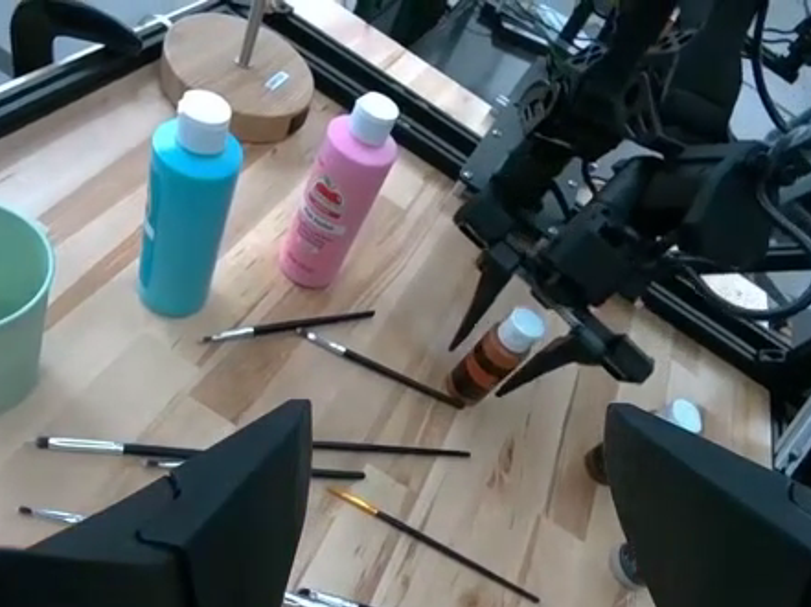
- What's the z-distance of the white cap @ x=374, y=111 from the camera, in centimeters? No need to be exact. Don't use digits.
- thirty-eight centimetres
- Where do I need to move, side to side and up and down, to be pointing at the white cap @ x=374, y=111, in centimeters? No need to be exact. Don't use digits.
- left three centimetres and up six centimetres
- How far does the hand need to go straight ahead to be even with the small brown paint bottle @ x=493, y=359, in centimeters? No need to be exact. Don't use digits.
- thirty-one centimetres
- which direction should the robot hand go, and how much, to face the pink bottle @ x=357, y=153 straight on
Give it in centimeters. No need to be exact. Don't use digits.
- left four centimetres and up three centimetres
